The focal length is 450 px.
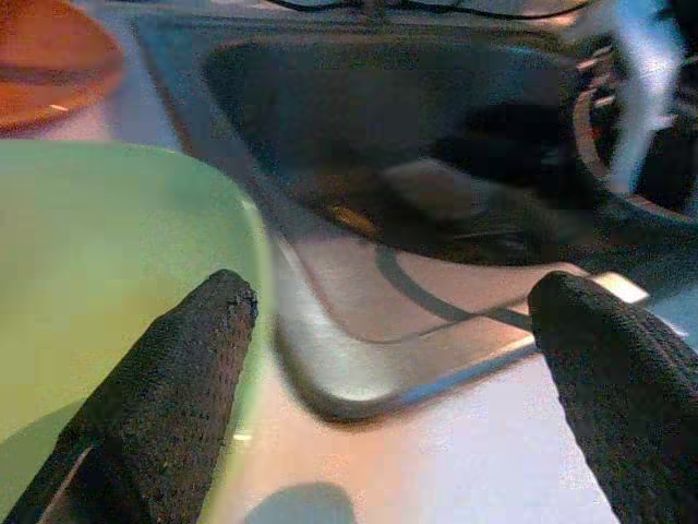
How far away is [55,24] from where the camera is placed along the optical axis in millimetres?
300

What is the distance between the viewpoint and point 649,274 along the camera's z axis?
0.22 m

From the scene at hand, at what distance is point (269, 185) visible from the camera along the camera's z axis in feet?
0.75

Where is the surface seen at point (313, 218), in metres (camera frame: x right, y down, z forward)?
(-0.019, -0.021, 0.213)

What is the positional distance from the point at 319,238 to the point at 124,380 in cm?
14.3

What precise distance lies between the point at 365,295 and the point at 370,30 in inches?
16.22

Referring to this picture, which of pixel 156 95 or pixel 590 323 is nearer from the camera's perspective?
pixel 590 323

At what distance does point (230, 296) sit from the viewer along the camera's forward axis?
8.9cm

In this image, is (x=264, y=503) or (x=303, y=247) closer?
(x=264, y=503)

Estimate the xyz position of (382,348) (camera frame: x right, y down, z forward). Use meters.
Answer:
(0.011, 0.031, 0.159)

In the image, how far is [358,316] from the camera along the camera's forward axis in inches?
6.67

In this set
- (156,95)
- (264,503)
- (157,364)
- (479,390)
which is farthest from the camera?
(156,95)

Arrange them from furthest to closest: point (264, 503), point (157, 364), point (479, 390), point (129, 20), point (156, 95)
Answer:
point (129, 20), point (156, 95), point (479, 390), point (264, 503), point (157, 364)

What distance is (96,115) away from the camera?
254 millimetres

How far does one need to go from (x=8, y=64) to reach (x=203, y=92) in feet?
0.36

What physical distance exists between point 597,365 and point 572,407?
14 millimetres

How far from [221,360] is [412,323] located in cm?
10.4

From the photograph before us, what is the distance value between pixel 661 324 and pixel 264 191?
0.604ft

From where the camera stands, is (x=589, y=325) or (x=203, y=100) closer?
(x=589, y=325)

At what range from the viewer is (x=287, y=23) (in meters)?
0.45

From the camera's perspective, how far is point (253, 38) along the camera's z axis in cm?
41.4

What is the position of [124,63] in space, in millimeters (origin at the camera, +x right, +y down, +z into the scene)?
(-162, -142, 313)

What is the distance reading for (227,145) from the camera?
0.25m
